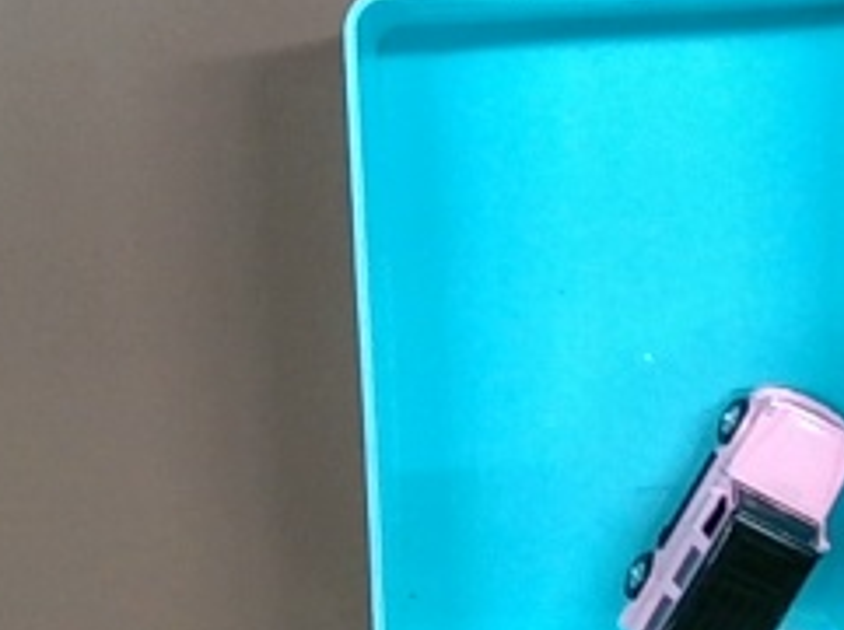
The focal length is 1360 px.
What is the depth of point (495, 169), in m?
0.57
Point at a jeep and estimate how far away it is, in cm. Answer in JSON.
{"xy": [737, 537], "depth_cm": 52.9}
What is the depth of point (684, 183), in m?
0.57
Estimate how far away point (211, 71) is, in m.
0.57
